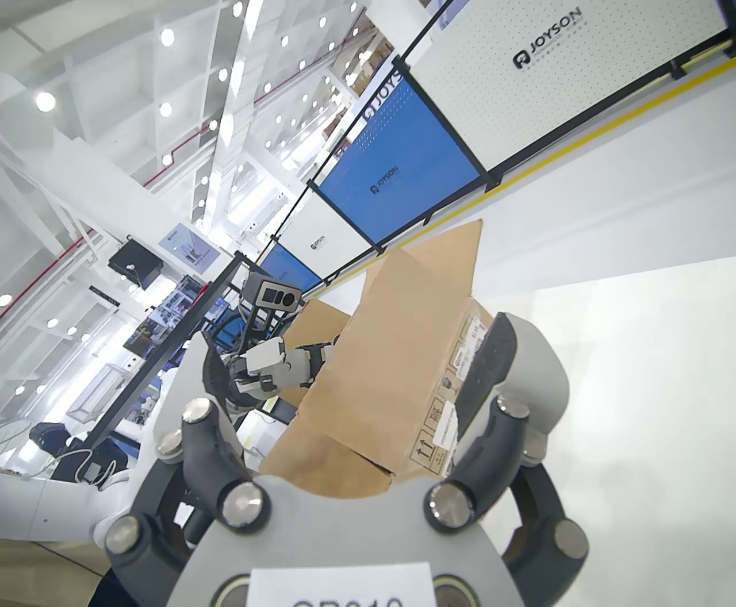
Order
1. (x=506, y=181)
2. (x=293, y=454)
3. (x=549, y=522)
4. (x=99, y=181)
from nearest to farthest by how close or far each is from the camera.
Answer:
(x=549, y=522), (x=293, y=454), (x=506, y=181), (x=99, y=181)

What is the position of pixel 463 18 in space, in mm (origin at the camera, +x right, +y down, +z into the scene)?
(625, -1667, 1512)

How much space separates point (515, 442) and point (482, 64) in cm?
232.7

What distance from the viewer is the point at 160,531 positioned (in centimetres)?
6.1

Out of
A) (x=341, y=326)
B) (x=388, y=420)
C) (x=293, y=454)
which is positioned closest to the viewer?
(x=388, y=420)

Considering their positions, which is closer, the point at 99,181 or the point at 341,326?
the point at 341,326

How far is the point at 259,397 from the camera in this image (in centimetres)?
29.5

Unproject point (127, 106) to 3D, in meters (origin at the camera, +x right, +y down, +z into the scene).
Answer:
(-3.227, -2.694, 3.614)

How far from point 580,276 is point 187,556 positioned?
55.71 inches

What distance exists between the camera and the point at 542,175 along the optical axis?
1.79m

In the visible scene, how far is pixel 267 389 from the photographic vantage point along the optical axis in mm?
281

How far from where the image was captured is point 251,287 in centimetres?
32.6

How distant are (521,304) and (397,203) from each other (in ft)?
8.26

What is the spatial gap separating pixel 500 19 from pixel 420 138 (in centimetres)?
88.6

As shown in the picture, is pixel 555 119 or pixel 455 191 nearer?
pixel 555 119

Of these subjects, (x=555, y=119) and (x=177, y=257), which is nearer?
(x=555, y=119)

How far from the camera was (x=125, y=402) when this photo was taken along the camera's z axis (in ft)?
2.41

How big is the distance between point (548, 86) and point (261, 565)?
2360 millimetres

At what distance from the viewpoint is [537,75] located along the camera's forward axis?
1.56m

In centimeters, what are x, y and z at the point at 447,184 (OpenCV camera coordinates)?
(77.6, -99.8, 240.7)

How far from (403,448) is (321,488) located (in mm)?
132

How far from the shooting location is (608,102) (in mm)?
1476

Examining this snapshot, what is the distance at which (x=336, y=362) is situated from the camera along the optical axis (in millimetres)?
287
